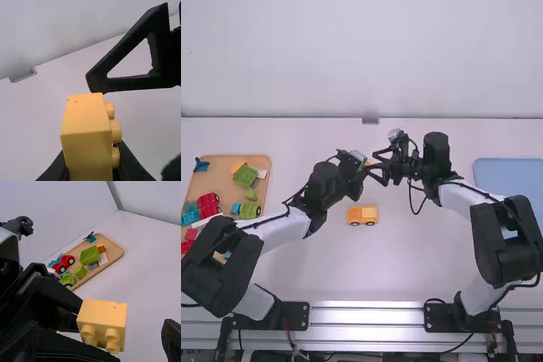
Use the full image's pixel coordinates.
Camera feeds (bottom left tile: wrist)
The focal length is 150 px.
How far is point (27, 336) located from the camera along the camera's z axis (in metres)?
0.083

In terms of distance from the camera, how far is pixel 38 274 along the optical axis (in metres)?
0.156

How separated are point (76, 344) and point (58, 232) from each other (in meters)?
0.735

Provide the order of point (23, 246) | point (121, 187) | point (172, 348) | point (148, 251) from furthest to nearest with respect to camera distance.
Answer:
point (23, 246) → point (121, 187) → point (148, 251) → point (172, 348)

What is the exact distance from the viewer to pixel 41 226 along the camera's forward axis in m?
0.744

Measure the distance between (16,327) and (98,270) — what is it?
38.9cm

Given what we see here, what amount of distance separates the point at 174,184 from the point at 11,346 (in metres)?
0.524

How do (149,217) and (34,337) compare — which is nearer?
(34,337)

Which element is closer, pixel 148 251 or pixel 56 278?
pixel 148 251

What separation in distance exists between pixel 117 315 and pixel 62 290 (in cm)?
5.5

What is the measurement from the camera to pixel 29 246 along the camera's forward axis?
0.769 metres

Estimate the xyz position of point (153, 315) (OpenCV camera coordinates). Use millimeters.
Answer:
(125, 87, 295)

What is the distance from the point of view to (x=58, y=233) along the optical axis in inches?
30.85

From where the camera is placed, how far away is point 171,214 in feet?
1.645

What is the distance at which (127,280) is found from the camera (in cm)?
40.4

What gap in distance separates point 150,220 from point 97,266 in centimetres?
27.8

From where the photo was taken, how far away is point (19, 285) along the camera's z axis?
0.136m

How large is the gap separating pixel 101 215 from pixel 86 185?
159 millimetres

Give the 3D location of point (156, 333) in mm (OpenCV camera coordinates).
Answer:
(119, 112, 267)

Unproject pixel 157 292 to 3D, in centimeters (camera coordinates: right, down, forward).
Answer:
(14.8, 4.7, 32.8)

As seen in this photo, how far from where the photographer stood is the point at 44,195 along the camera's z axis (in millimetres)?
690

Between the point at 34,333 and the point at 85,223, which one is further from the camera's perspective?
the point at 85,223

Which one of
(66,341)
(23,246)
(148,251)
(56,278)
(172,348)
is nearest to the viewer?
(172,348)
